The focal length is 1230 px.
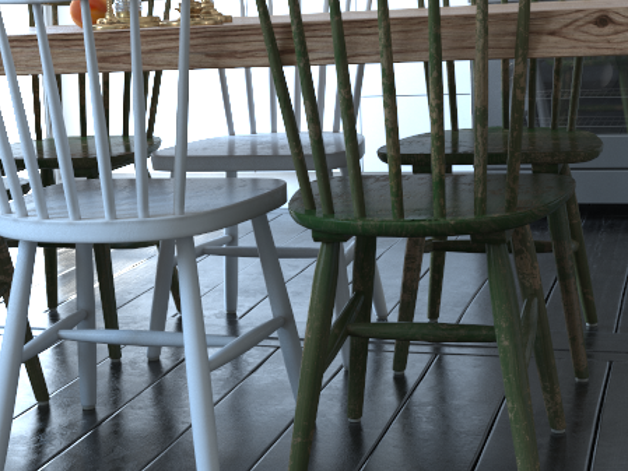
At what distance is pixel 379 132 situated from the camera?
4268 millimetres

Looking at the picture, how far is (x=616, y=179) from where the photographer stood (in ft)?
12.9

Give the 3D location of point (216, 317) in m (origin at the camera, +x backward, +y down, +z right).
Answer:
(-2.98, 0.20, -0.24)

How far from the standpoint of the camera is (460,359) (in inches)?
101

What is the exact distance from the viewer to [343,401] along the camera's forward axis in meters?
2.33

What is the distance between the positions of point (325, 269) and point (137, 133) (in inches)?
13.3

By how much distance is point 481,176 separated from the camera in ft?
5.52

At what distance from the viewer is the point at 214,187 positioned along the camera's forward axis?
207cm

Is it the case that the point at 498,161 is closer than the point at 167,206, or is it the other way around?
the point at 167,206

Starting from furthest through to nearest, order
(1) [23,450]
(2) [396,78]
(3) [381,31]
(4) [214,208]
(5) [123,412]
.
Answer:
(2) [396,78], (5) [123,412], (1) [23,450], (4) [214,208], (3) [381,31]

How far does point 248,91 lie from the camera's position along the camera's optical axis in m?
2.89

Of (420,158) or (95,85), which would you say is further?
(420,158)

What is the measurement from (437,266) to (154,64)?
117 cm

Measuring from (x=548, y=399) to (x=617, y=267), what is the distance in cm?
130

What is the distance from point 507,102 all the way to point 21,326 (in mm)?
1262

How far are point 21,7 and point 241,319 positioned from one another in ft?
36.6

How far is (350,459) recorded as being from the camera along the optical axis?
2.04 meters

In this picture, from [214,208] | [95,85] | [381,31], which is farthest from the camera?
[214,208]

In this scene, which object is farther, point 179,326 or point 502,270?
point 179,326

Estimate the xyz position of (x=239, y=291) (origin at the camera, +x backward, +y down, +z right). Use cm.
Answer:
(-324, 14, -19)

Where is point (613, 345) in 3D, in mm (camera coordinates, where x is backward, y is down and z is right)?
(-2592, 226, 618)

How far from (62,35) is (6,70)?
0.38 ft

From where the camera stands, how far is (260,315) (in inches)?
118
